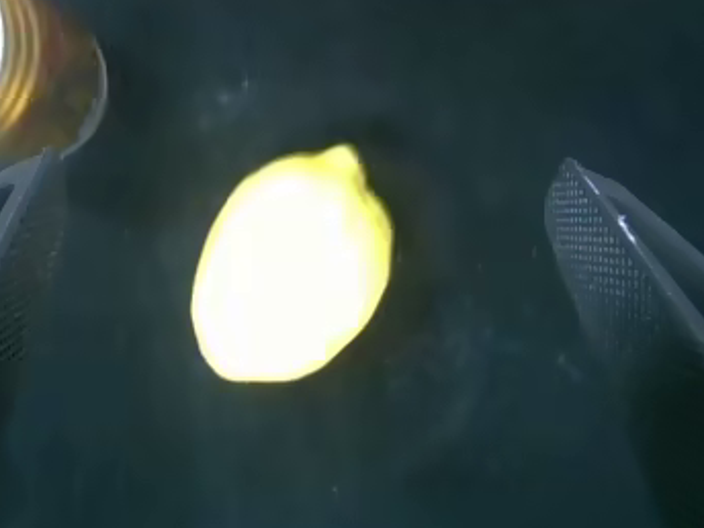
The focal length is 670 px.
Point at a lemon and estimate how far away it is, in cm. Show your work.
Location: (293, 267)
Endpoints: (193, 316), (387, 219)
Size in the image = sqrt((387 - 193)^2 + (316 - 219)^2) = 217 px
Physical size ≈ 7.3 cm
Depth = focal length * physical size / size in the image = 670 * 7.3 / 217 = 22.5 cm
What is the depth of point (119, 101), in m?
0.267
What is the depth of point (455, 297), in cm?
26.1
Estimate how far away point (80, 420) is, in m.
0.276
